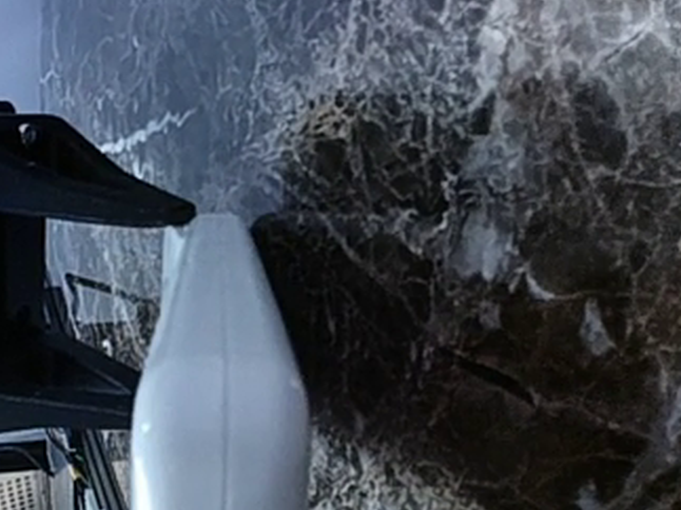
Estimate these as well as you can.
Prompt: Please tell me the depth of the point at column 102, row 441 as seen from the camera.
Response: Roughly 44.1 cm from the viewpoint.

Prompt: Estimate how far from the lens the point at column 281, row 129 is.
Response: Somewhere near 16.3 cm.

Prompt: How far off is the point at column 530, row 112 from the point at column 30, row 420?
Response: Around 15.2 cm, point to point.

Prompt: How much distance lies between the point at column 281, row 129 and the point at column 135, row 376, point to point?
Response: Around 8.6 cm, point to point.

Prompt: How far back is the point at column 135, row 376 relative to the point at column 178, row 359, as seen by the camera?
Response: Roughly 13.3 cm farther from the camera.

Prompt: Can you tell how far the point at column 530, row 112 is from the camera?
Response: Roughly 9.3 cm.

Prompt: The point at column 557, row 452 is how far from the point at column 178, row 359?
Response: About 5.4 cm, straight-line.

